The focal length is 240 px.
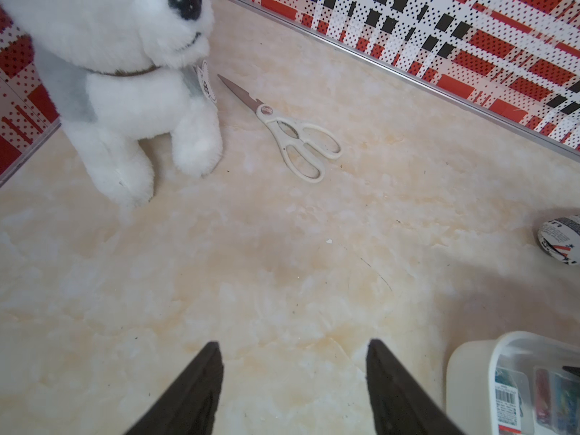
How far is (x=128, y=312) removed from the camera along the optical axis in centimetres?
22.1

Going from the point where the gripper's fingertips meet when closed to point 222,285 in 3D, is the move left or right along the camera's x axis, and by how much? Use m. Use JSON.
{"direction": "left", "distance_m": 0.069}

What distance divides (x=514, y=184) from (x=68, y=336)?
0.581m

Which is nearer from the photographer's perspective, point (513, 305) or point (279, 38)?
point (513, 305)

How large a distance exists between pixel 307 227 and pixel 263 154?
0.104 meters

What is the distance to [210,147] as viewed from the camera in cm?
26.1

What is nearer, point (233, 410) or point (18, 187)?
point (233, 410)

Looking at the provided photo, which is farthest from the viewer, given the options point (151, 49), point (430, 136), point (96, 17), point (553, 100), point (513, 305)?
point (553, 100)

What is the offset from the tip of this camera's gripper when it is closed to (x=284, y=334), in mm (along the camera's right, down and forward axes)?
(-6, 56, 143)

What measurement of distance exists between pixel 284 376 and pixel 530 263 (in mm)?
355

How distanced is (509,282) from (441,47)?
0.374 meters

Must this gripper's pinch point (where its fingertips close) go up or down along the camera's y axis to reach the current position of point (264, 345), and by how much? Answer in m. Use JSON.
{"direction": "down", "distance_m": 0.064}

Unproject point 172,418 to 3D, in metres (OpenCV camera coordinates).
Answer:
(-0.029, 0.046, 0.061)

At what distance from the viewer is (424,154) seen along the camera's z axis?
36.3 cm

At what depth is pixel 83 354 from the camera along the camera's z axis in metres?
0.205

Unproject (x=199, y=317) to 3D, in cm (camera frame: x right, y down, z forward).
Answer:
(-8.4, 8.7, 23.1)

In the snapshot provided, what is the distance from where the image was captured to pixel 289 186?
29.9cm

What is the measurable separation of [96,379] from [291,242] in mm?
199

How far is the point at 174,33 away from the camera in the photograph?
14.5cm

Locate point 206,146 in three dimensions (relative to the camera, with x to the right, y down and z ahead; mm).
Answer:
(-88, -70, 257)

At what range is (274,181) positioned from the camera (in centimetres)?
29.7

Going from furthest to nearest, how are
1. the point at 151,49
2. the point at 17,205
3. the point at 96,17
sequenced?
the point at 17,205 > the point at 151,49 > the point at 96,17

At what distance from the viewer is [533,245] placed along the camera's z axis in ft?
1.116

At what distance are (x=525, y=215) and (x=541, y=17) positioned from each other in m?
0.272

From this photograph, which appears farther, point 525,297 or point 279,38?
point 279,38

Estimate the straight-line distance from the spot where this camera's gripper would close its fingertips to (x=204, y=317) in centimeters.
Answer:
16.3

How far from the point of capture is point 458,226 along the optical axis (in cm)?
32.7
